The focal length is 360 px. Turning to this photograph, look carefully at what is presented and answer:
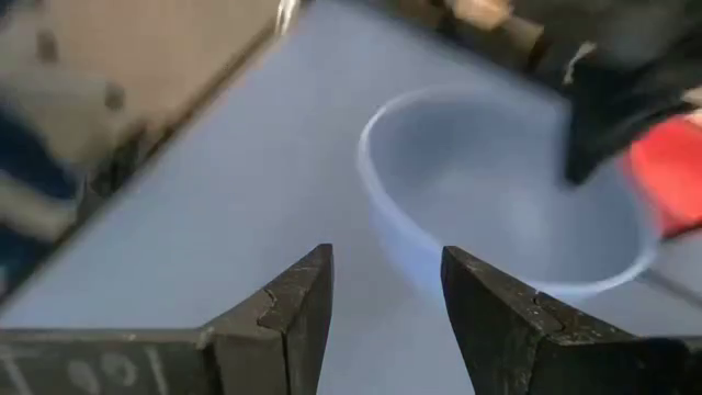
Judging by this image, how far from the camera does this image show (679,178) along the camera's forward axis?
1.478 ft

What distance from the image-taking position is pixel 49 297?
33.7 cm

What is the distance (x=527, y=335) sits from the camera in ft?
0.201

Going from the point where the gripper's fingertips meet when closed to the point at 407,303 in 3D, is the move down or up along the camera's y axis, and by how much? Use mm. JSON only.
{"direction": "down", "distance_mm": 96}

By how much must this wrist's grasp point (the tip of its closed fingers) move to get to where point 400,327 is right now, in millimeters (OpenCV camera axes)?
(38, 117, 262)

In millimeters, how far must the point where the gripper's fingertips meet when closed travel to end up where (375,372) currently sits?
282

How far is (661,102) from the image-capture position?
180 millimetres

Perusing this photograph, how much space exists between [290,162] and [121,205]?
197 millimetres

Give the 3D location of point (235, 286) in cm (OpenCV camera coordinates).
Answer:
(-12.5, 9.2, 36.7)

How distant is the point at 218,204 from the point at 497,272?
37.9cm

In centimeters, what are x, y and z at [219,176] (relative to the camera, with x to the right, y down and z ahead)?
(-16.4, -2.8, 42.8)

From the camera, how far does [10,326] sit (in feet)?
1.055

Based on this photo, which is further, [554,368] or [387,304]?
[387,304]

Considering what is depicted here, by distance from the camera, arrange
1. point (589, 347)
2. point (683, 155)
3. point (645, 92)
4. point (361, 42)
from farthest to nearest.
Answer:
1. point (361, 42)
2. point (683, 155)
3. point (645, 92)
4. point (589, 347)

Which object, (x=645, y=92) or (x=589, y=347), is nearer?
(x=589, y=347)

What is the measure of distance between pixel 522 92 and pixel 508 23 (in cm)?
17.0

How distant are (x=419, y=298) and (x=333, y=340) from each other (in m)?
0.104

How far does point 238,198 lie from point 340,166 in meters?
0.133

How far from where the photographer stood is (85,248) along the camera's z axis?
0.363 m

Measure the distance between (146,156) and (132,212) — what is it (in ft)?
0.237

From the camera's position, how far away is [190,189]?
41.4 centimetres

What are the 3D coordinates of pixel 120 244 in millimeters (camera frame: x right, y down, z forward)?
(-250, 48, 371)

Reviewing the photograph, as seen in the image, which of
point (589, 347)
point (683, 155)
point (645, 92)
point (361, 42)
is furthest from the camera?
point (361, 42)

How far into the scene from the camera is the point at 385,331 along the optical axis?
366 millimetres

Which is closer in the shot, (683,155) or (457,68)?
(683,155)

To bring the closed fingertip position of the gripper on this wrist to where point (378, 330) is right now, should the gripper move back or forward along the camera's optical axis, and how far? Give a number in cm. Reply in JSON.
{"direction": "forward", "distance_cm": 25.7}

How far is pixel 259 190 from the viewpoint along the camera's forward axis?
1.395ft
